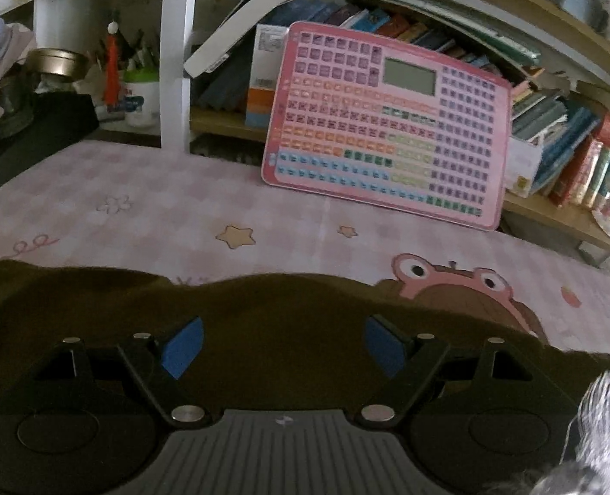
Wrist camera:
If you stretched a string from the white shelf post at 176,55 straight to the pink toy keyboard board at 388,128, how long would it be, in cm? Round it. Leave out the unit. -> 28
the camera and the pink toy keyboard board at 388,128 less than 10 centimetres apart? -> no
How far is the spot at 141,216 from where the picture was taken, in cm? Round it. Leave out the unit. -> 29
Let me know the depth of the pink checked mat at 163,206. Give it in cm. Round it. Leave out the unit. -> 31
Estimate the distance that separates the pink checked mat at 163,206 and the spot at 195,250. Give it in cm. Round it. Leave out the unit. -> 8
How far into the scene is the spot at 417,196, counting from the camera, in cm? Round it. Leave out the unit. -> 37
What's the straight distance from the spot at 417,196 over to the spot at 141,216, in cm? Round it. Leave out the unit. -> 31
